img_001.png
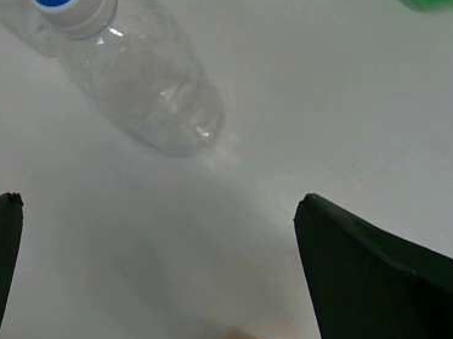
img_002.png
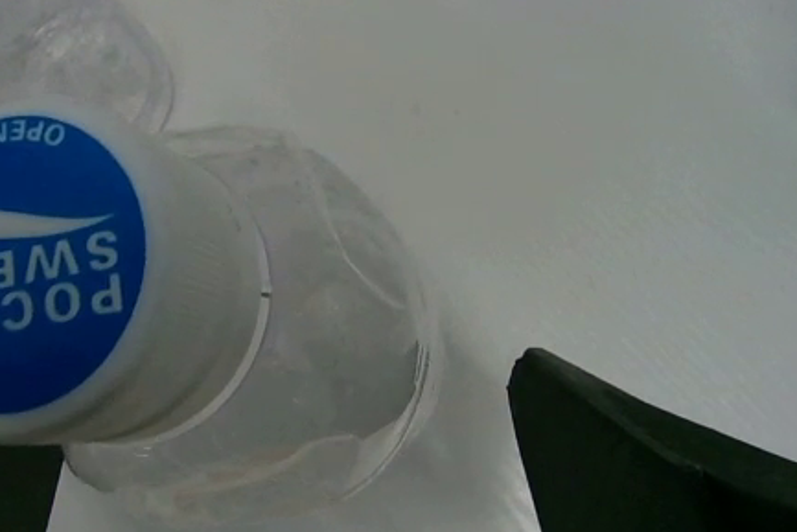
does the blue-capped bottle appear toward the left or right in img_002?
left
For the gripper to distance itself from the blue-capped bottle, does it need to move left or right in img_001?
right
